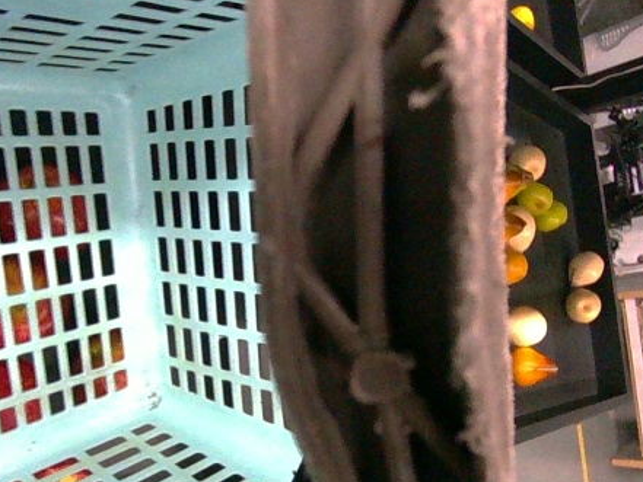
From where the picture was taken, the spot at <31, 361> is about 12 in away.
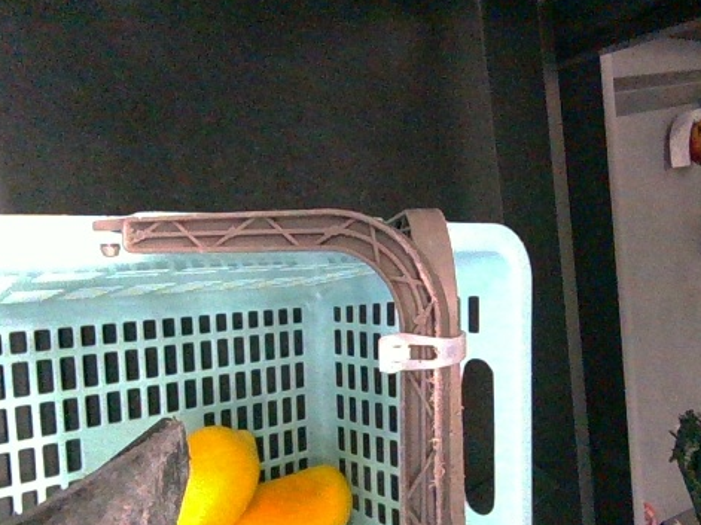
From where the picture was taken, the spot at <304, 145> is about 20 in away.
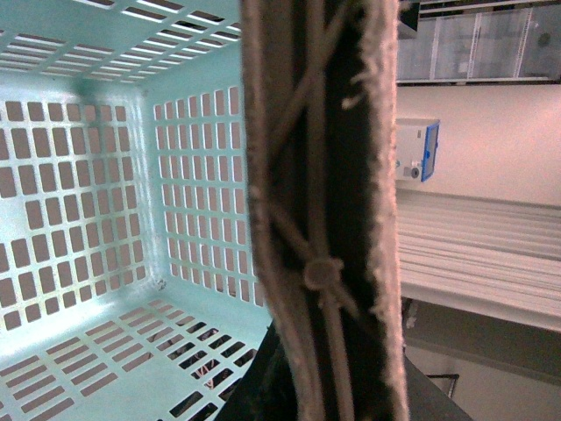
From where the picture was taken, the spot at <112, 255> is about 13 in away.
